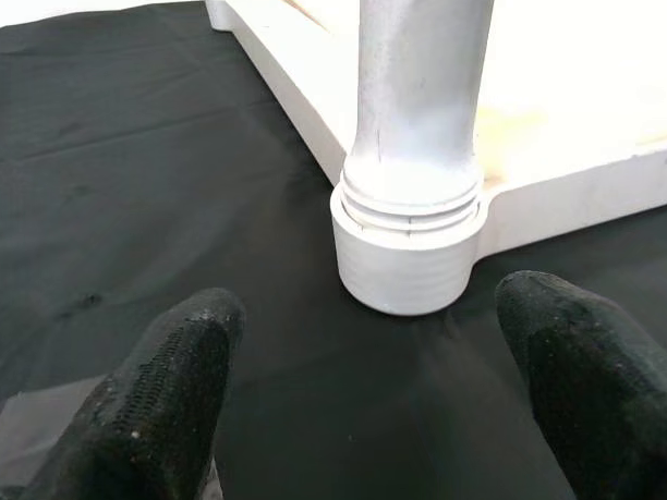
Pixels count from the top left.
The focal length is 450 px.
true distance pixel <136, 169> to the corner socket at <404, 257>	7.8 inches
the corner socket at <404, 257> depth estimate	5.9 inches
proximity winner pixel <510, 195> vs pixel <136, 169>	Pixel <510, 195>
